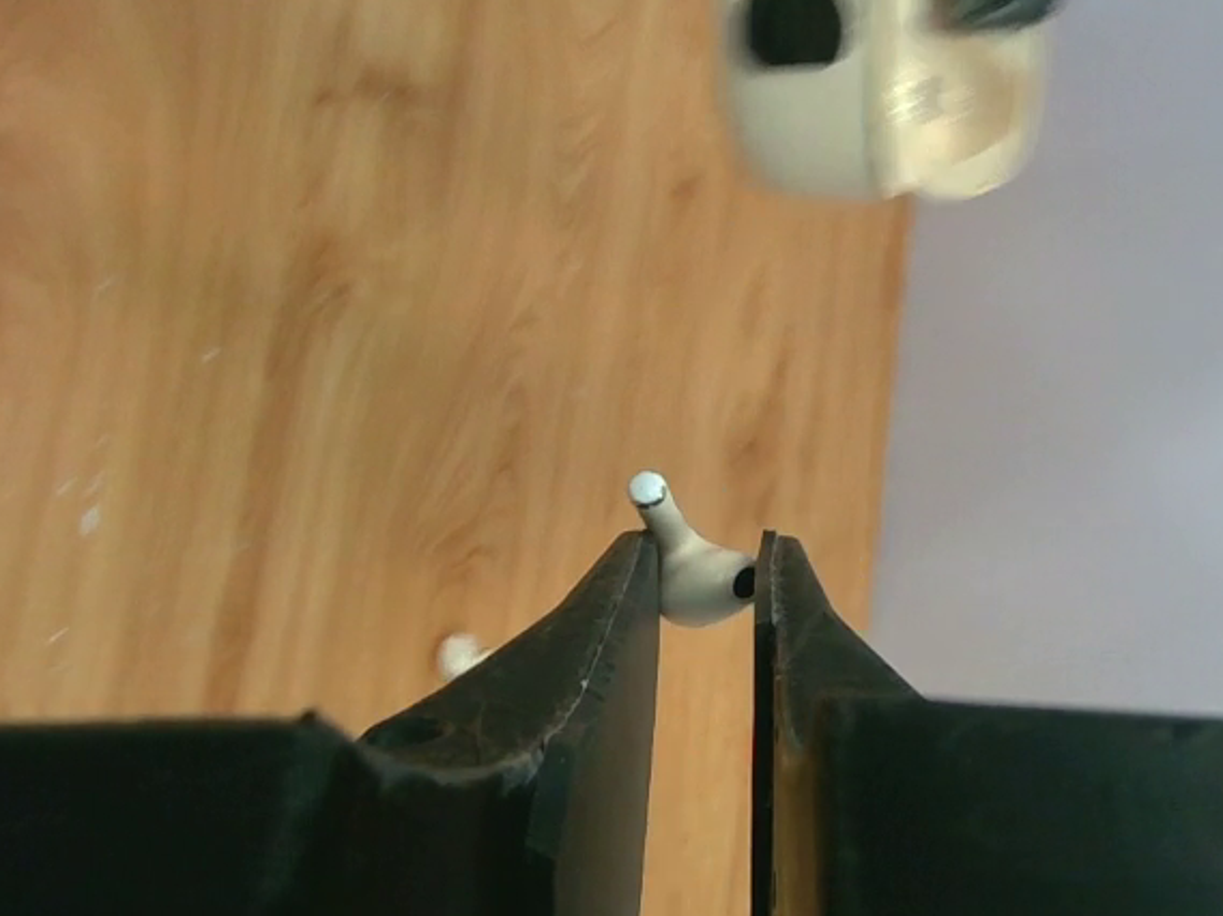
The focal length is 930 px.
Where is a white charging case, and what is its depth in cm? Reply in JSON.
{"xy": [882, 104], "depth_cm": 13.8}
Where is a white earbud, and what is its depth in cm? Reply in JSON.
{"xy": [703, 566], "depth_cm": 14.1}
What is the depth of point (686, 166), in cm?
53.1
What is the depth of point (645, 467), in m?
0.506
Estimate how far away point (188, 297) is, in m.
0.334
